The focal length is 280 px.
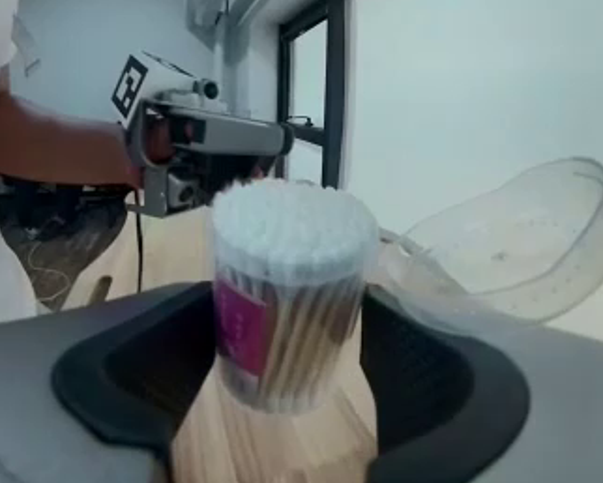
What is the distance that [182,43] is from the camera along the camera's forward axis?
217.1 centimetres

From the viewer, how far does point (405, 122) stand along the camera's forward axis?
1069mm

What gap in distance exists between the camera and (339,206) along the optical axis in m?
0.097

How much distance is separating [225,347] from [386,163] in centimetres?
128.5

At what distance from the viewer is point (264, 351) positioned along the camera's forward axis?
0.297 feet

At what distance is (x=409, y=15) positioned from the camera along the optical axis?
85.7 cm

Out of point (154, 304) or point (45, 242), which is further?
point (45, 242)

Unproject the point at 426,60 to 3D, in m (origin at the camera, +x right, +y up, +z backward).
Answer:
(0.495, 0.657, -0.873)

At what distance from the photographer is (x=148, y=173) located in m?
0.241

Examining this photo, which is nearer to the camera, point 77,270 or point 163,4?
point 77,270

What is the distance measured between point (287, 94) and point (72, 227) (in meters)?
2.258

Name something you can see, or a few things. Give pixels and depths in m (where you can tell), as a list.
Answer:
- container [285,278]: 0.078 m
- open lid [523,231]

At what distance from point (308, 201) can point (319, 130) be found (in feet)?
5.568

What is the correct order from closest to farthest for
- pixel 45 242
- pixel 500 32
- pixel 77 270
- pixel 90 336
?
pixel 90 336, pixel 500 32, pixel 77 270, pixel 45 242

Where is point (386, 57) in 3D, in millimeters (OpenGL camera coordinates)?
(403, 805, -1053)

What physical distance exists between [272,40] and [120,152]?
7.257 feet

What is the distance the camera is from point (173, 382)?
0.081 m

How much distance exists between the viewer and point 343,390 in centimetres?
38.8
